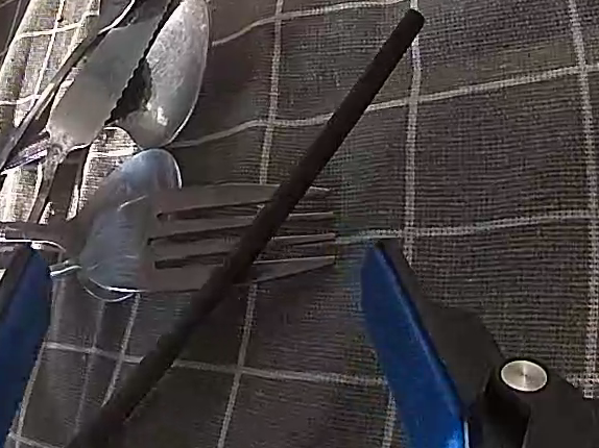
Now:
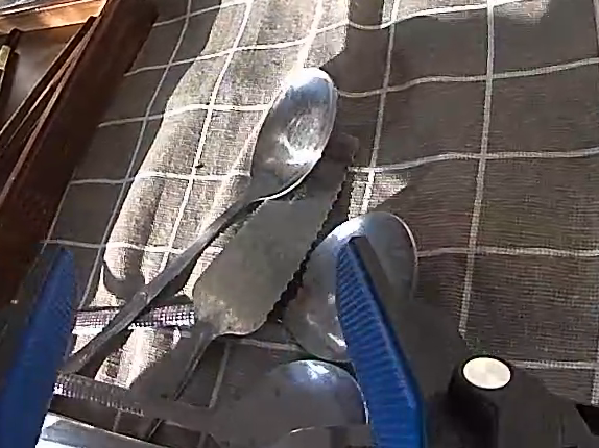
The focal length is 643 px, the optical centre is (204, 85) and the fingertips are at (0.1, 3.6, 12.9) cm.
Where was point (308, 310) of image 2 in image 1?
[142, 111]
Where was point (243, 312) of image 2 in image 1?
[89, 127]
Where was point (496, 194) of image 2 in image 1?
out of view
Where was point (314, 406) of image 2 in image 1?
[137, 188]
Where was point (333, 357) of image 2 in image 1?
[155, 141]
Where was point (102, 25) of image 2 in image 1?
out of view
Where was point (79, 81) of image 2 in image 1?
out of view
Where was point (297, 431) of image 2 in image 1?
[118, 211]
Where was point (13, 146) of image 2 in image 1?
out of view
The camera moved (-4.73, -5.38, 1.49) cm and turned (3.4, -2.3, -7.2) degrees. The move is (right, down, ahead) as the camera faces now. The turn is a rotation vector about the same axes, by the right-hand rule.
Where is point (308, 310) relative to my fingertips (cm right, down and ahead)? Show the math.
In image 1: (142, 111)
Lens distortion: too large to triangulate
Depth by eye ≈ 19.7 cm
Right of the camera ≈ 3.3 cm
Down from the camera ≈ 7.3 cm
Offset = (right, down, depth) - fingertips = (3.3, 7.3, 19.7) - (0.1, 3.6, 12.9) = (3.2, 3.7, 6.8) cm
Would the fingertips close on that exact spot? no
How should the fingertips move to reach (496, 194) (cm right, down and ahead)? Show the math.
In image 1: out of view, so can't triangulate
Depth by eye ≈ 18.0 cm
Right of the camera ≈ 8.9 cm
Down from the camera ≈ 3.3 cm
Offset = (right, down, depth) - fingertips = (8.9, 3.3, 18.0) - (0.1, 3.6, 12.9) = (8.8, -0.3, 5.1) cm
Would the fingertips close on that exact spot? no
